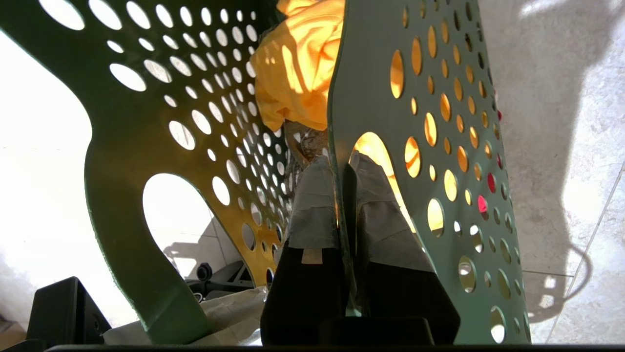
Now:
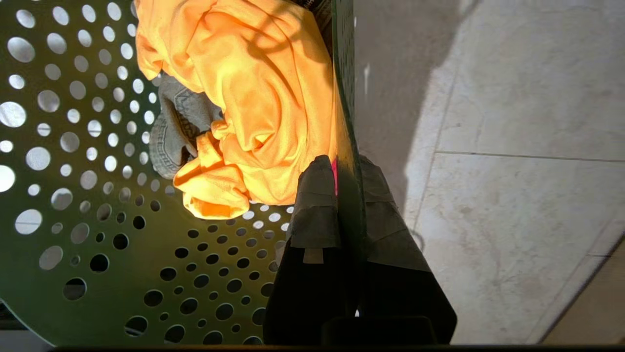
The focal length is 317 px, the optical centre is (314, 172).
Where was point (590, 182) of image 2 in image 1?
out of view
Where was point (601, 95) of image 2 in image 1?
out of view
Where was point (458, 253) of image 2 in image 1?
out of view
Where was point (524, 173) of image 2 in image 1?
out of view
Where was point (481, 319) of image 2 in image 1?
out of view
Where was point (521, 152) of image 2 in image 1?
out of view
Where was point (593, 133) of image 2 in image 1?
out of view
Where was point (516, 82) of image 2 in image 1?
out of view
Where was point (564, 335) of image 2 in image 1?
out of view
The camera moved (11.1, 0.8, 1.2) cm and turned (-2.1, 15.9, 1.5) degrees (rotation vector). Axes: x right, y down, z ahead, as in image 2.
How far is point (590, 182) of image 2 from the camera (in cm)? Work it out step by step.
Match in image 1: out of view, so can't triangulate
Depth: about 53.4 cm
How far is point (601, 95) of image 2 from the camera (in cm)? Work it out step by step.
Match in image 1: out of view, so can't triangulate
Depth: about 45.0 cm
